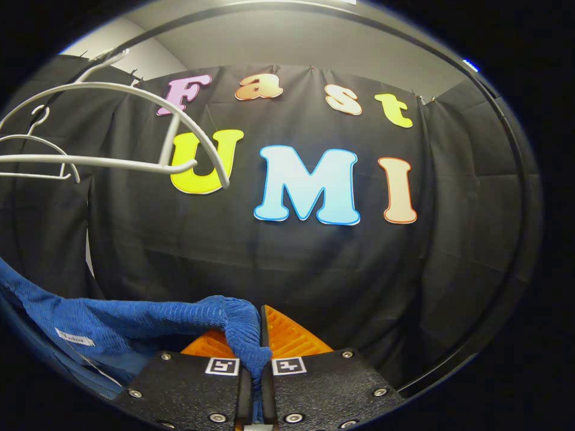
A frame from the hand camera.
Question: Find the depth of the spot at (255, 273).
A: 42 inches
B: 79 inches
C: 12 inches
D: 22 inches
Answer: D: 22 inches

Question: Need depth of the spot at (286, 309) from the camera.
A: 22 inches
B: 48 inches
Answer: A: 22 inches

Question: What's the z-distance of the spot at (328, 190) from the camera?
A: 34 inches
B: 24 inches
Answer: B: 24 inches

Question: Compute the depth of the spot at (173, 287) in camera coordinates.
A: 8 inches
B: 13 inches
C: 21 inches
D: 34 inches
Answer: C: 21 inches

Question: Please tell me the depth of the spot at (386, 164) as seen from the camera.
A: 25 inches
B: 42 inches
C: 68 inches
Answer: A: 25 inches

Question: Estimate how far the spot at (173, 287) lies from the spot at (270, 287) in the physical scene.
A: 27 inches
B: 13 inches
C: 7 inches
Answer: B: 13 inches

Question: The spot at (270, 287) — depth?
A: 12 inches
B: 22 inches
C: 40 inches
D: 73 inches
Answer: B: 22 inches

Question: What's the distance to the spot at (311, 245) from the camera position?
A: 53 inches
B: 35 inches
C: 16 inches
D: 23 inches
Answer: D: 23 inches

